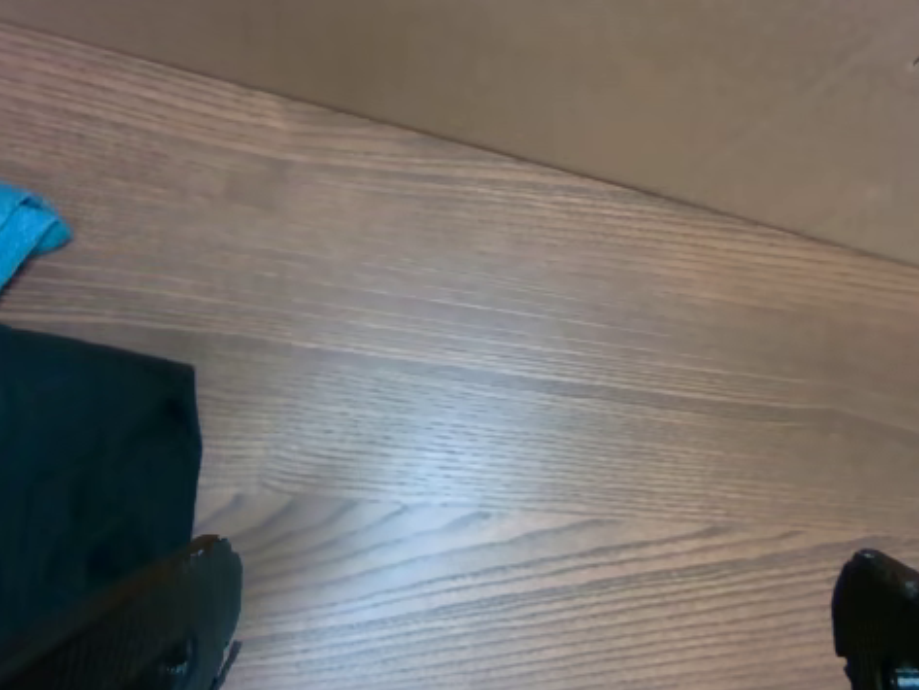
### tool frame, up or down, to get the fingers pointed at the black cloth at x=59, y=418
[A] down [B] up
A

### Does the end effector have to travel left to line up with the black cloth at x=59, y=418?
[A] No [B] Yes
B

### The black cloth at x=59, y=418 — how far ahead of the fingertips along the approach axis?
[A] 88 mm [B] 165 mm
B

